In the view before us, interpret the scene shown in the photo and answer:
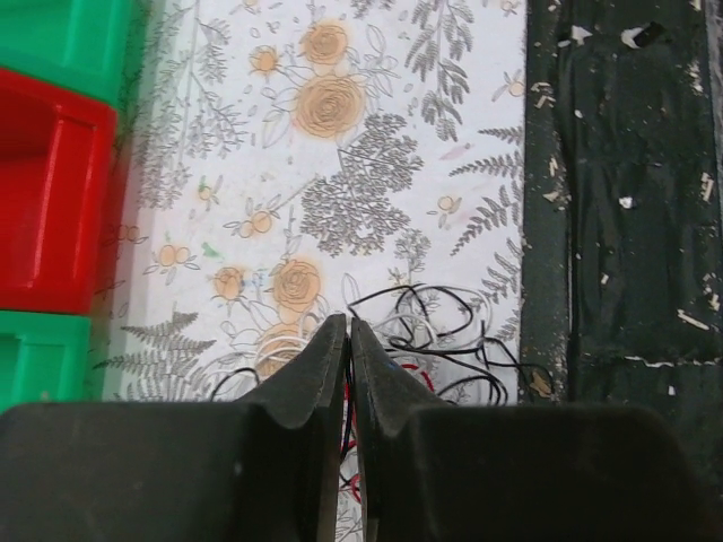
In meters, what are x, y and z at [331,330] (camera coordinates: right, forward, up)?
(-0.006, 0.125, -0.015)

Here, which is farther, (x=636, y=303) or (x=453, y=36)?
(x=453, y=36)

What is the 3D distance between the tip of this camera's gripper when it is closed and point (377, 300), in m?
0.081

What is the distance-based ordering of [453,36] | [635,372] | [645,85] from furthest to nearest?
[453,36], [645,85], [635,372]

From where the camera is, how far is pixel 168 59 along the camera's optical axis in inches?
11.31

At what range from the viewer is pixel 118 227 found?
270 millimetres

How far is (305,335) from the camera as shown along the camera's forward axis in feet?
0.765

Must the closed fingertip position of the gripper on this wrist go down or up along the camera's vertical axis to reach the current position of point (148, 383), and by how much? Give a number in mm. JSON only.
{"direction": "down", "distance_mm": 43}

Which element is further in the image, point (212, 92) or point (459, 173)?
point (212, 92)

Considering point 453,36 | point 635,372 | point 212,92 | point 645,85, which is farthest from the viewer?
point 212,92

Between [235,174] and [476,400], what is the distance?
18.1 cm

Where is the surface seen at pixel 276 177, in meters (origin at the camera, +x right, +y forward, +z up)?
(-0.044, 0.254, 0.056)

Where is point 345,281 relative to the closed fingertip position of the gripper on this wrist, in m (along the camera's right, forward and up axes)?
(-0.003, 0.085, 0.014)

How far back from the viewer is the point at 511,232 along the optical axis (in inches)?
8.72

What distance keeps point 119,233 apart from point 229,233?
0.074 metres

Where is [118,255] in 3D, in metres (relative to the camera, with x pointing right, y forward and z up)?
(-0.142, 0.267, 0.012)

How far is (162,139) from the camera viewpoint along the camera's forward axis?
0.276 meters

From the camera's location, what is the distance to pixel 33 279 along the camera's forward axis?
219 mm

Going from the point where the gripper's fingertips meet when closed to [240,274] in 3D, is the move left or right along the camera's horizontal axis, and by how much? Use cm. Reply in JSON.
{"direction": "left", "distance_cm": 6.1}

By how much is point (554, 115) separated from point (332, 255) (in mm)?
139

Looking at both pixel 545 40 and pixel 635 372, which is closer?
pixel 635 372

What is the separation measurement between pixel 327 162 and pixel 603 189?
14.5 cm

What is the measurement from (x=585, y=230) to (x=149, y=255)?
0.790 ft

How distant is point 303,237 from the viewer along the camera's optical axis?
0.800 feet

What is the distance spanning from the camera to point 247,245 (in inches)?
9.84

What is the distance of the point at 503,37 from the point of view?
0.242 meters

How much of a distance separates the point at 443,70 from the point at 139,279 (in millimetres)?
212
